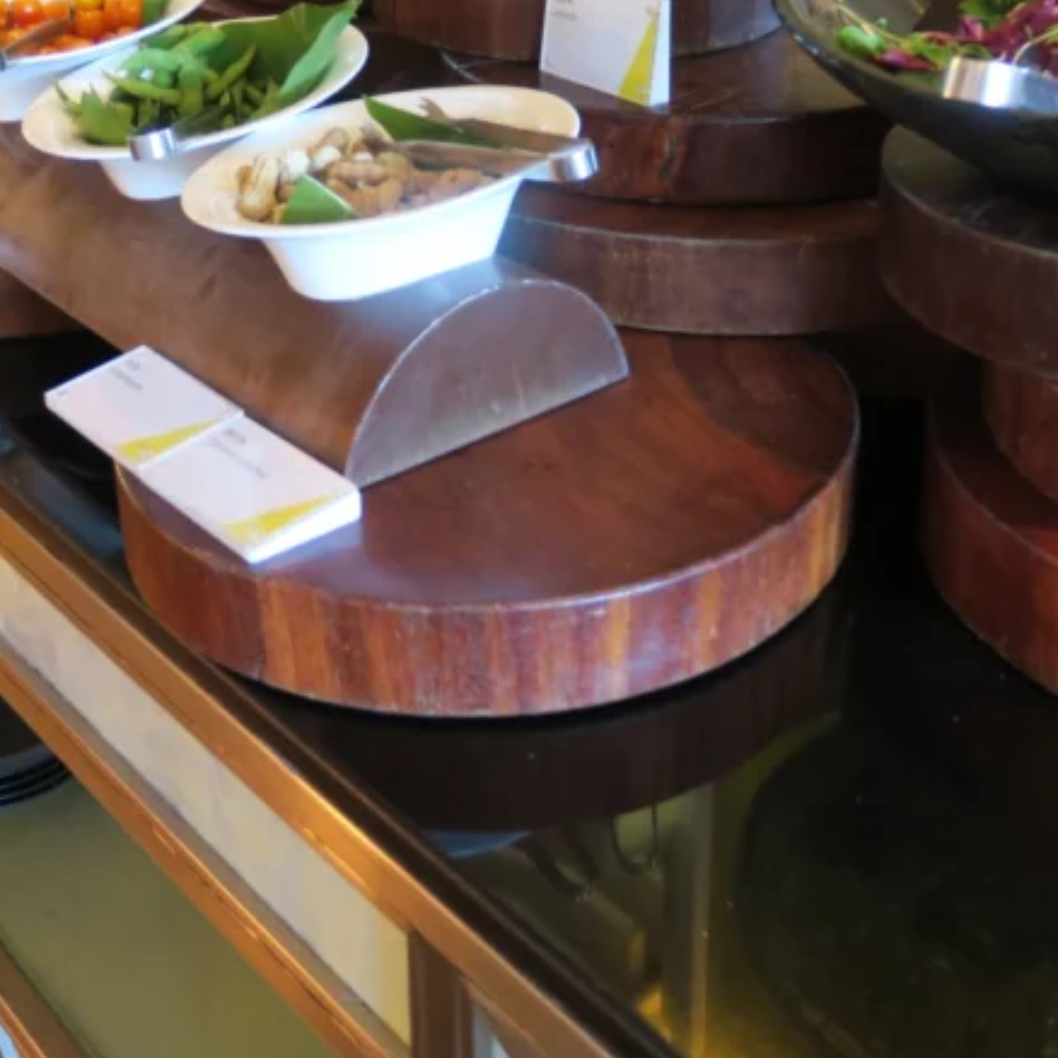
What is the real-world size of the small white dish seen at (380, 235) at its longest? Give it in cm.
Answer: 18.2 cm
